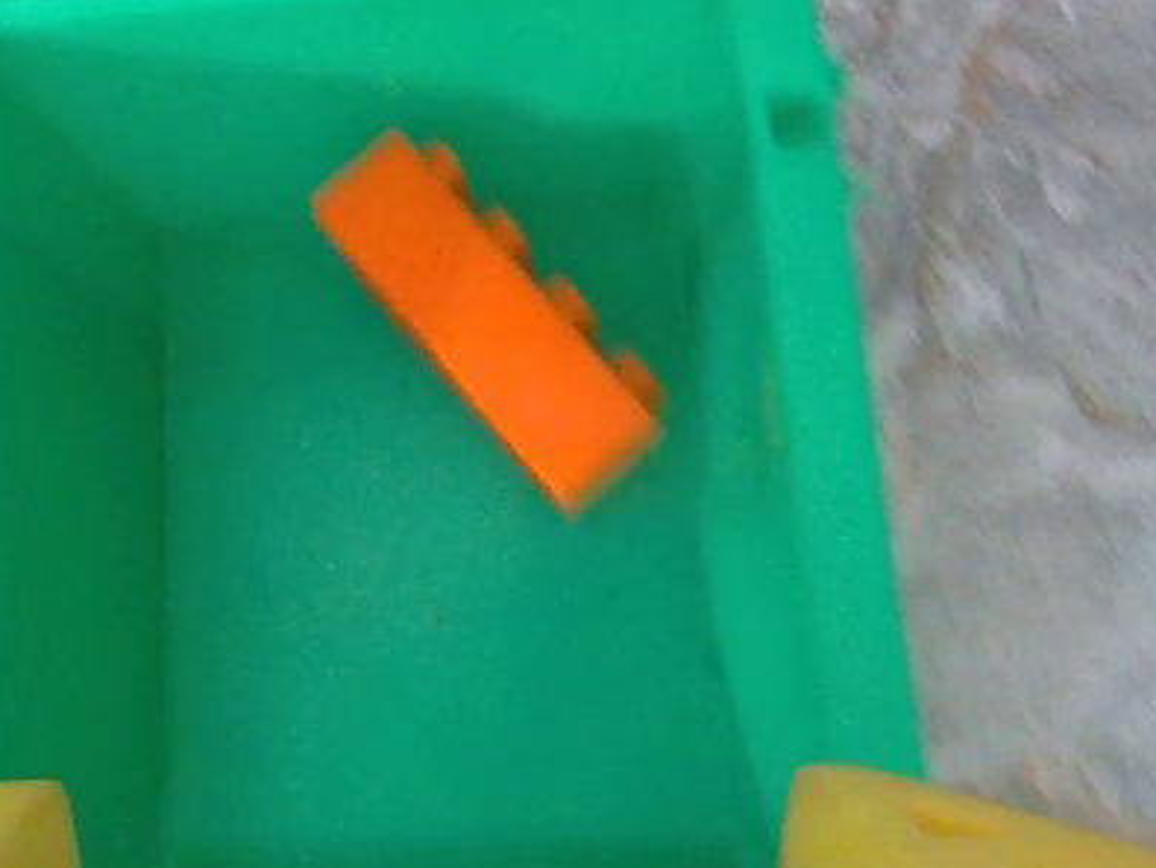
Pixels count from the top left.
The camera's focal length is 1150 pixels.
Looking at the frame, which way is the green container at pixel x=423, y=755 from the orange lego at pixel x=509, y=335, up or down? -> Down.
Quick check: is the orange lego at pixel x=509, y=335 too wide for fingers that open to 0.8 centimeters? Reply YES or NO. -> YES.
